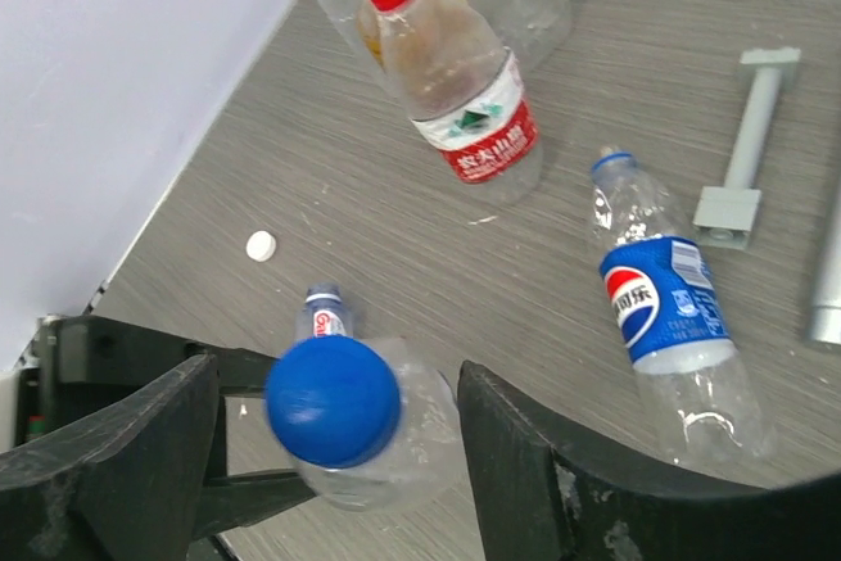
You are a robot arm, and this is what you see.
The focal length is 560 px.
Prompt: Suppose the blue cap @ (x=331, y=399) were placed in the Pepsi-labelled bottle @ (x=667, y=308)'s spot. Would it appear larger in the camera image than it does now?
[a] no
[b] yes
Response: [a] no

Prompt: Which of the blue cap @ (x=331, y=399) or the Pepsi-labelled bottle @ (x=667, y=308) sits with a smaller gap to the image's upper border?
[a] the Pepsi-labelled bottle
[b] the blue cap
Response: [a] the Pepsi-labelled bottle

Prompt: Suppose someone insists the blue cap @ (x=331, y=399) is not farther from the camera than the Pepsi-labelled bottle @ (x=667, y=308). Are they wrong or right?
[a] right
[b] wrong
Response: [a] right

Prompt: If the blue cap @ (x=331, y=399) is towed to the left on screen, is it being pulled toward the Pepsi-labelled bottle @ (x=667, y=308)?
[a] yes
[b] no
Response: [b] no

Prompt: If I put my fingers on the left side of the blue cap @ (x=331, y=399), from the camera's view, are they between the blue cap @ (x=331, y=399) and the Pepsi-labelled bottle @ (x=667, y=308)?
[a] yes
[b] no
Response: [b] no

